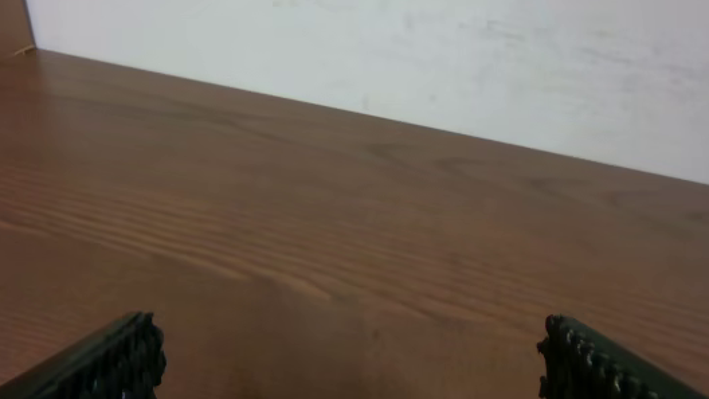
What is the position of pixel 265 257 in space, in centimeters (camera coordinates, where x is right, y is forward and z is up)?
(-7.1, 35.0, -4.6)

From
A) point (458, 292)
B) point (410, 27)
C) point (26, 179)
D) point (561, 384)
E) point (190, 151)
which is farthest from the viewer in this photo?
point (410, 27)

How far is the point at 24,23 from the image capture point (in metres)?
0.614

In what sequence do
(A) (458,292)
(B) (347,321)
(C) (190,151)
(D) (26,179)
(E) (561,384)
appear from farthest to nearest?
(C) (190,151)
(D) (26,179)
(A) (458,292)
(B) (347,321)
(E) (561,384)

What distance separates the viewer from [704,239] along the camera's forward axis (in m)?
0.475

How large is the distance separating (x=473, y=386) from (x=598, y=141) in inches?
17.62

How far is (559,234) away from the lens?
44.1 centimetres

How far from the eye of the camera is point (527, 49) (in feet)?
1.770

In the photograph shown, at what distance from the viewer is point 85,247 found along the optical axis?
329 mm

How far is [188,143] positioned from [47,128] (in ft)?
0.472

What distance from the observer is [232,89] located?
2.036ft

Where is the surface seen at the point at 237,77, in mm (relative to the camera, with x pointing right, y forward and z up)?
(-167, 616, 174)

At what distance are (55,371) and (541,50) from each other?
23.15 inches

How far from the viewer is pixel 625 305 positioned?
366mm

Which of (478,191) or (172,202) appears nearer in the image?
(172,202)

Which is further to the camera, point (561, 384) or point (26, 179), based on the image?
point (26, 179)

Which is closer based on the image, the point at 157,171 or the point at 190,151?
the point at 157,171

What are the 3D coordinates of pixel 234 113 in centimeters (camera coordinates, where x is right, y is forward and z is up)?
(-15.3, 55.5, 11.0)

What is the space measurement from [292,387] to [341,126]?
37.3cm

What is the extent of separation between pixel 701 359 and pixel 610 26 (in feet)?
1.251

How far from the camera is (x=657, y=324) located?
0.353 metres

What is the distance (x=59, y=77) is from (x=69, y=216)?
0.314 metres

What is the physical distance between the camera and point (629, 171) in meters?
0.596
